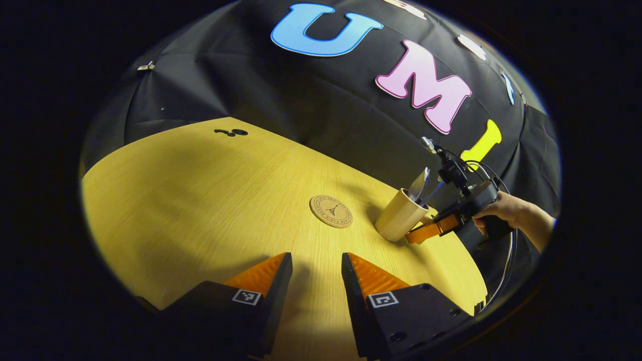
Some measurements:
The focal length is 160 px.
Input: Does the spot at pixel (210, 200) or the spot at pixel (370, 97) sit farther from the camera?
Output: spot at pixel (370, 97)
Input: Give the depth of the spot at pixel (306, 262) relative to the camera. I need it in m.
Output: 0.174
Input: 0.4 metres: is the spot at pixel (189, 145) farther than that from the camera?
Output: Nope.
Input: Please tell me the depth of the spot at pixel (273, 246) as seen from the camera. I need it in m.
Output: 0.174
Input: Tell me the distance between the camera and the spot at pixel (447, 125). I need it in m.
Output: 0.417
